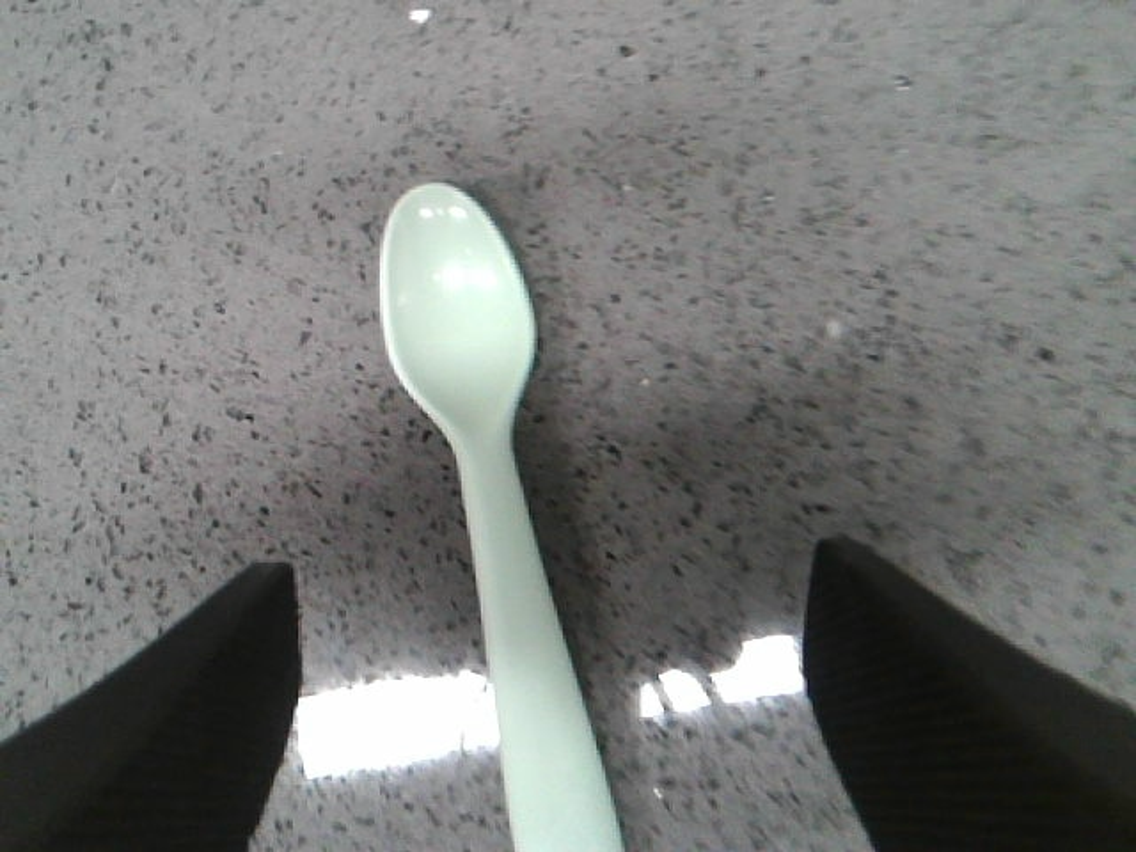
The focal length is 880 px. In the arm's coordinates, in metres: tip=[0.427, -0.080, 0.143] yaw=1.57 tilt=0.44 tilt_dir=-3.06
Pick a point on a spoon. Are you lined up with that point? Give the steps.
Spoon: pixel (458, 327)
Spot straight below the gripper: (556, 542)
Offset right in the picture ≈ -0.021 m
Offset up in the picture ≈ 0.047 m
Picture right, in the arm's axes = (cos(yaw), sin(yaw)) = (cos(1.57), sin(1.57)) = (0.001, 1.000)
Picture up, in the arm's axes = (-sin(yaw), cos(yaw)) = (-1.000, 0.001)
Move = offset right × picture right + offset up × picture up = -0.021 × (0.001, 1.000) + 0.047 × (-1.000, 0.001) = (-0.047, -0.021) m
New position = tip + move = (0.427, -0.080) + (-0.047, -0.021) = (0.380, -0.101) m
Distance to move = √((-0.047)² + (-0.021)²) = 0.051 m
Lined up (within 0.02 m)? 0.051 ≥ 0.02, so no
